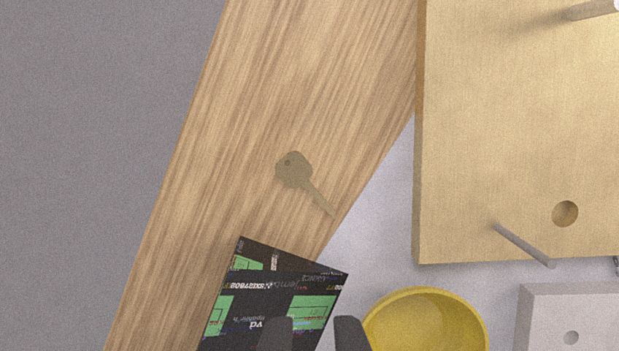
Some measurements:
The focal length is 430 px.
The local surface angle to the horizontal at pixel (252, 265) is 89°.
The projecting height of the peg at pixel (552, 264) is 0.06m.
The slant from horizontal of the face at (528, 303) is 90°.
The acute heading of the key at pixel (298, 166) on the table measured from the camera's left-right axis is 50°.
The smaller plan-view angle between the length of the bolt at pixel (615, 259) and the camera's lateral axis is 67°.
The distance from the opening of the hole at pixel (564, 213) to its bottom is 0.01m.
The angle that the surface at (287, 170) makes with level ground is 0°.
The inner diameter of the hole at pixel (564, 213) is 0.02m.
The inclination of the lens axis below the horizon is 77°.
